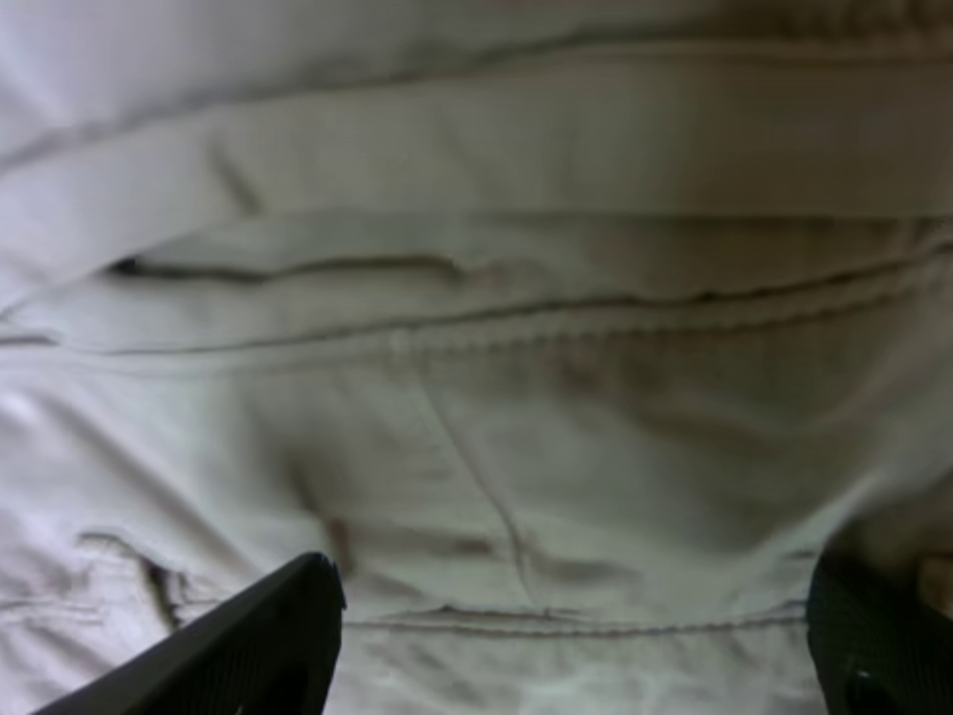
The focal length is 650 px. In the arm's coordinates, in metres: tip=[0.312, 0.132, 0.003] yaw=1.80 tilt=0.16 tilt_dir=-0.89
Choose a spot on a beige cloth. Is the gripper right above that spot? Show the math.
Beige cloth: pixel (622, 298)
Spot straight below the gripper: (573, 584)
Gap right in the picture: about 0.005 m
Gap up in the picture: about 0.046 m
Picture right, in the arm's axes = (cos(yaw), sin(yaw)) = (cos(1.80), sin(1.80)) = (-0.227, 0.974)
Picture up, in the arm's axes = (-sin(yaw), cos(yaw)) = (-0.974, -0.227)
Move = gap right * picture right + gap up * picture up = 0.005 * (-0.227, 0.974) + 0.046 * (-0.974, -0.227) = (-0.046, -0.006) m
Target = tip + move = (0.312, 0.132) + (-0.046, -0.006) = (0.266, 0.126) m
Distance to move = sqrt((-0.046)^2 + (-0.006)^2) = 0.046 m
Lined up (within 0.02 m)? 0.046 >= 0.02, so no
